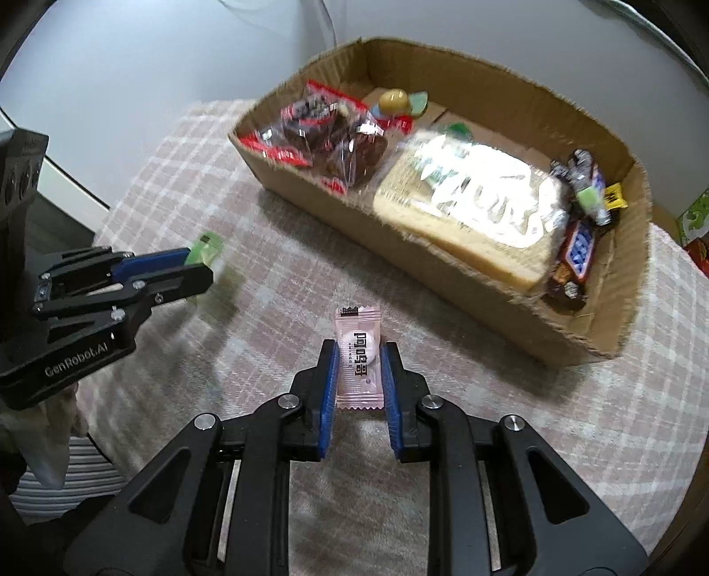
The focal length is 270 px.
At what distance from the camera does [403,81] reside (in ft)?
0.66

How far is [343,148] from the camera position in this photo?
158mm

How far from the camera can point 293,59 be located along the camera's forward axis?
1.498ft

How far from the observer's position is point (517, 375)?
5.27 inches

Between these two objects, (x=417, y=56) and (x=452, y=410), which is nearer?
(x=452, y=410)

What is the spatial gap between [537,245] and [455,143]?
0.08m

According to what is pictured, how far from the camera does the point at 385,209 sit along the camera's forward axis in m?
0.14

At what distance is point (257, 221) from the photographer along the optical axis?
19.8cm

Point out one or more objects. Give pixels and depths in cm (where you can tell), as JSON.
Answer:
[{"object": "pink wrapped candy", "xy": [357, 354], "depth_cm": 12.8}, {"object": "tablecloth", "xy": [575, 420]}, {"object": "open cardboard box", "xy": [442, 274]}, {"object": "green snack packet", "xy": [209, 248], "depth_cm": 15.0}, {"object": "bagged bread slice", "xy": [478, 204], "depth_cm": 12.7}]

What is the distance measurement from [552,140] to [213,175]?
304mm

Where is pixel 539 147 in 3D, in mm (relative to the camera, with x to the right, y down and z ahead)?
(150, -108, 167)

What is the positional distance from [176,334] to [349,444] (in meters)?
0.15

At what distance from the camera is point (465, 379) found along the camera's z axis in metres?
0.14

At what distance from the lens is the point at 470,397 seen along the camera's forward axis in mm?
136

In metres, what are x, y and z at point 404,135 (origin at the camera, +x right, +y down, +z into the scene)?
(0.032, -0.094, 0.158)

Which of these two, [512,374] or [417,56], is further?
[417,56]

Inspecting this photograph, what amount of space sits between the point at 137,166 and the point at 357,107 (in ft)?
1.12

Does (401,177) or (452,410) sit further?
(401,177)
